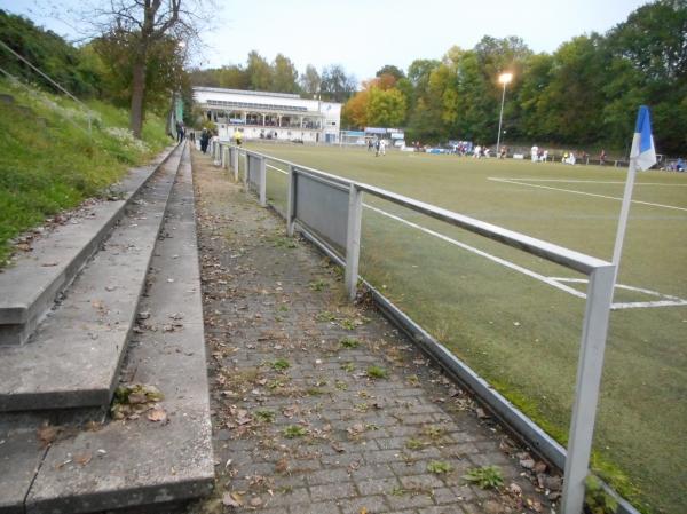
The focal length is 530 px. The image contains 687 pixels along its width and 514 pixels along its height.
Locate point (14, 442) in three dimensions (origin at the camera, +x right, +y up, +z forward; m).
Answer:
(-1.59, -0.89, 2.57)

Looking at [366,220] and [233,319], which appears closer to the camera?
[233,319]

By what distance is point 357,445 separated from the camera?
9.91ft

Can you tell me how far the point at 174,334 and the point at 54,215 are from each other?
306 cm

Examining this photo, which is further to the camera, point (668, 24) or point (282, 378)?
point (668, 24)

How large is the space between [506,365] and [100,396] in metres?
2.80

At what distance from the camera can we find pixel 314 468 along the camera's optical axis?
2.79 meters

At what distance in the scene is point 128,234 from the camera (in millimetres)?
6496

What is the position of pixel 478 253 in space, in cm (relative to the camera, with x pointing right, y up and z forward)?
(194, 5, 768)

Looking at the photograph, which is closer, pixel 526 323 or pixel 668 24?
pixel 526 323

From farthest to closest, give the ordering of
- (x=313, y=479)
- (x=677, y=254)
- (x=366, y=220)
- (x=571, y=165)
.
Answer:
(x=571, y=165), (x=366, y=220), (x=677, y=254), (x=313, y=479)

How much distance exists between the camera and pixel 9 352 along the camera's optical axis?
305 cm

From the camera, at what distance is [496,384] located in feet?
12.1

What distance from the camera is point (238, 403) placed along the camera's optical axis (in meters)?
3.41

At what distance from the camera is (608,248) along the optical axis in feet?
28.3

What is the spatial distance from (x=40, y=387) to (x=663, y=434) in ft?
11.4

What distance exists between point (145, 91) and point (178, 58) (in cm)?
243

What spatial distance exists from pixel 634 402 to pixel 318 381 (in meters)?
2.11

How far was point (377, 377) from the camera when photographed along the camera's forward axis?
154 inches

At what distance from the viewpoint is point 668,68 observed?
6900 centimetres

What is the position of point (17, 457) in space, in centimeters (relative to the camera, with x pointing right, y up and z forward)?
(-150, -92, 246)

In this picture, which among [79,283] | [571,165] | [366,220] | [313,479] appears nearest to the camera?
[313,479]

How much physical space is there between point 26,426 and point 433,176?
22082 mm
